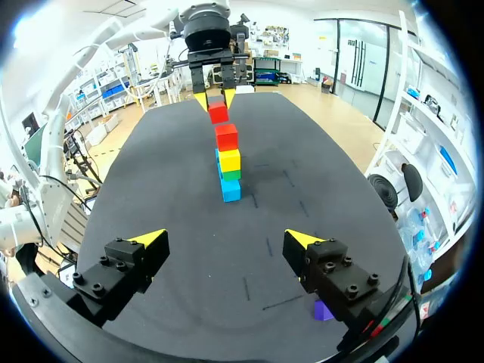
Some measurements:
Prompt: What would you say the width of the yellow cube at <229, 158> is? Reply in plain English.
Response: To grasp the yellow cube at <229, 158>, the gripper must open about 29 millimeters.

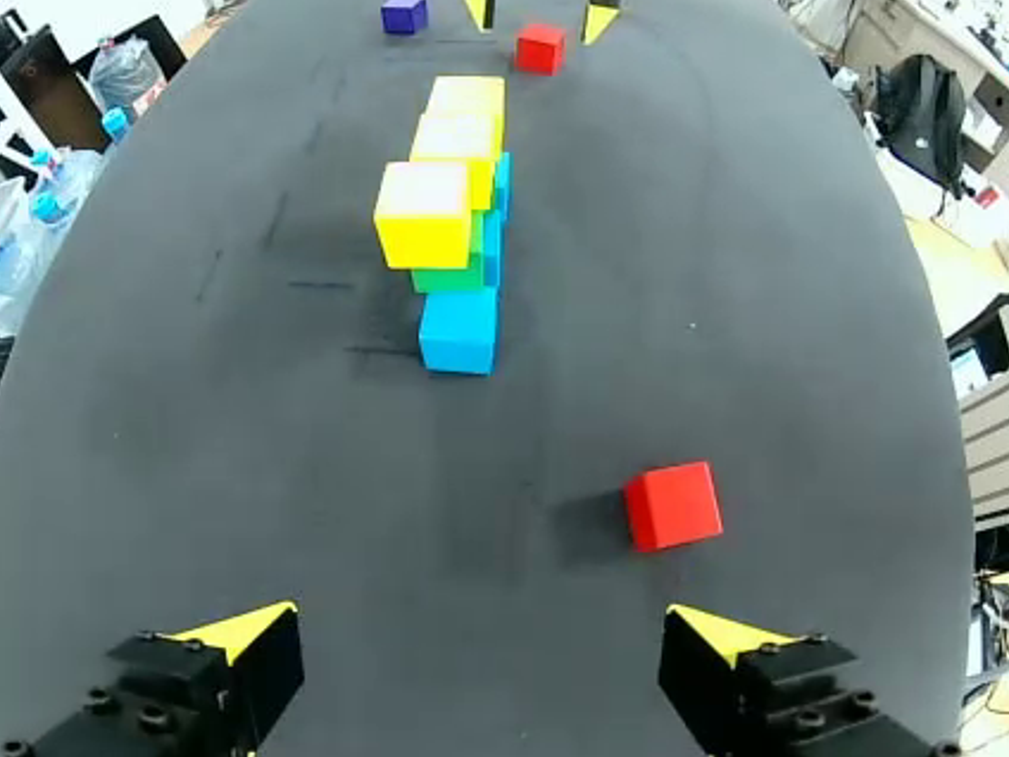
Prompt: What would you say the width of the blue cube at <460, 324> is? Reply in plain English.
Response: To grasp the blue cube at <460, 324>, the gripper must open about 32 millimeters.

